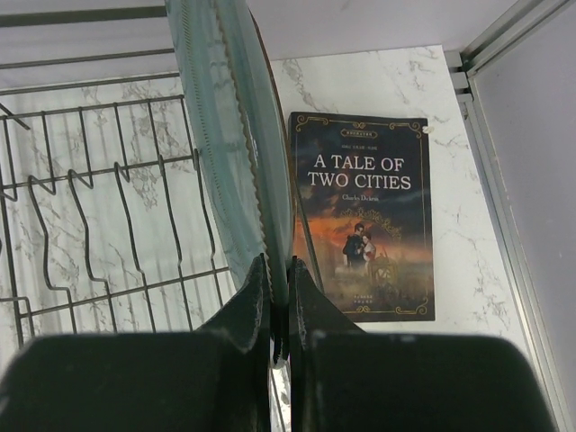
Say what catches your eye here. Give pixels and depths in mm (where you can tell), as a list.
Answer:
- teal-green plate (235, 136)
- flat book (364, 216): 353 mm
- dish rack (90, 189): 329 mm

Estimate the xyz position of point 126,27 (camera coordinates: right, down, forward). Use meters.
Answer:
(-0.131, -0.154, 0.285)

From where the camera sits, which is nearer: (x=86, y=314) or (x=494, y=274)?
(x=86, y=314)

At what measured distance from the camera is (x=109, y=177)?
33.4 cm

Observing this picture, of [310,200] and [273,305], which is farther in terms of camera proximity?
[310,200]

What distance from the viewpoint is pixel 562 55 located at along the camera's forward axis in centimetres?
36.4

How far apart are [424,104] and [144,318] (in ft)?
1.248

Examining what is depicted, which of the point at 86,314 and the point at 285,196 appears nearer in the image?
the point at 285,196

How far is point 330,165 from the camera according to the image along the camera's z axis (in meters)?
0.356

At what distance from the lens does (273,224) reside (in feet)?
0.373

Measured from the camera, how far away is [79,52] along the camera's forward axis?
0.300 metres

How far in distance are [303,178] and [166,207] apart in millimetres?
136

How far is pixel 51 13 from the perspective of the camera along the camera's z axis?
255mm

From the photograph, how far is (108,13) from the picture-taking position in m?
0.262

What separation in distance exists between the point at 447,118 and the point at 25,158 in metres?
0.448

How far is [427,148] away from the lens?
370 mm

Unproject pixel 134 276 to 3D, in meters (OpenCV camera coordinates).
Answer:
(-0.141, 0.056, 0.326)

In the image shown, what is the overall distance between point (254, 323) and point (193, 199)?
28.1cm
